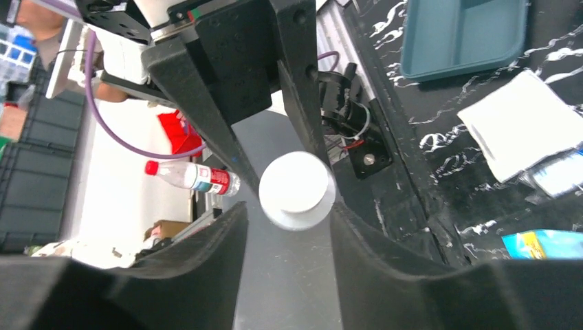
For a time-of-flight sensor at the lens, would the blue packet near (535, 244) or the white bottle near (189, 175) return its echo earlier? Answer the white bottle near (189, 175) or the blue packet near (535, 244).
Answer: the blue packet
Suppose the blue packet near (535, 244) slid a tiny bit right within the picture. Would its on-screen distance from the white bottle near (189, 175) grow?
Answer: yes
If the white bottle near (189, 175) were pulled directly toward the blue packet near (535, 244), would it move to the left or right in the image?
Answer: right
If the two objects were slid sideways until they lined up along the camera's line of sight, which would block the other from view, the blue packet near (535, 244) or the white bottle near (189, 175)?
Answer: the blue packet
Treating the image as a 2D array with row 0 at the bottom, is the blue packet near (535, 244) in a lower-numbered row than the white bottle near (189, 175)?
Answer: yes
